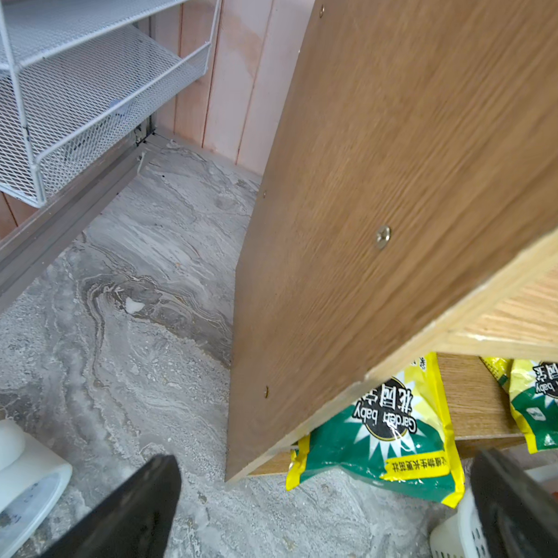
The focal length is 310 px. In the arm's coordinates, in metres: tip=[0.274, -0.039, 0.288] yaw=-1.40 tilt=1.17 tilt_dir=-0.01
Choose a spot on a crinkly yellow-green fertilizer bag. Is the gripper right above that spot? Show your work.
Crinkly yellow-green fertilizer bag: at (387, 438)
Going straight down, the gripper lands at: (211, 519)
Offset right in the picture ≈ 0.072 m
Offset up in the picture ≈ 0.029 m
Picture right, in the arm's axes = (cos(yaw), sin(yaw)) = (cos(-1.40), sin(-1.40)) = (0.170, -0.985)
Picture up, in the arm's axes = (-sin(yaw), cos(yaw)) = (0.985, 0.170)
Move = offset right × picture right + offset up × picture up = 0.072 × (0.170, -0.985) + 0.029 × (0.985, 0.170) = (0.041, -0.066) m
Goal = tip + move = (0.274, -0.039) + (0.041, -0.066) = (0.315, -0.105) m
Distance to move = √(0.041² + (-0.066)²) = 0.078 m
Lined up (within 0.02 m)? 0.078 ≥ 0.02, so no
